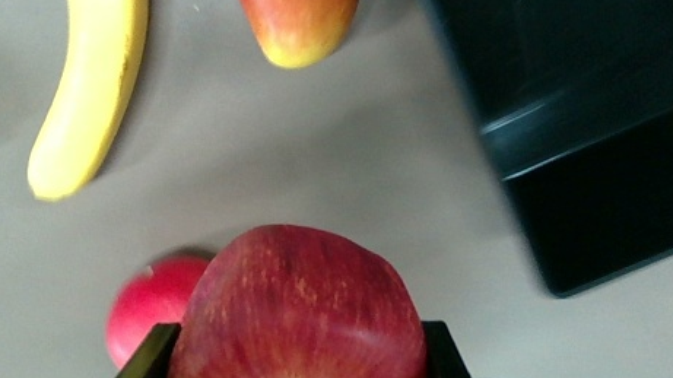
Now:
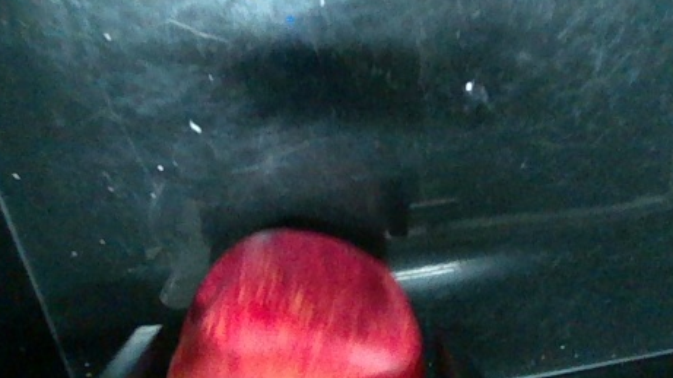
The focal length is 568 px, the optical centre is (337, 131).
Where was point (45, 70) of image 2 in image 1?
out of view
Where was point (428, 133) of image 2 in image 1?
out of view
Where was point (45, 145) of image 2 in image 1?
out of view
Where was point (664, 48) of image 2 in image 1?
out of view
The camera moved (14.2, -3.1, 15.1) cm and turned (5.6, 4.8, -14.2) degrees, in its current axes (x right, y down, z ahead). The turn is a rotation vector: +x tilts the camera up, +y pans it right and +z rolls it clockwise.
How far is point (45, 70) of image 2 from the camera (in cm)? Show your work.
Same point in image 1: out of view, so can't triangulate
Estimated depth ≈ 15.9 cm
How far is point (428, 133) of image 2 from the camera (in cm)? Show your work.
Same point in image 1: out of view, so can't triangulate
Estimated depth ≈ 17.0 cm
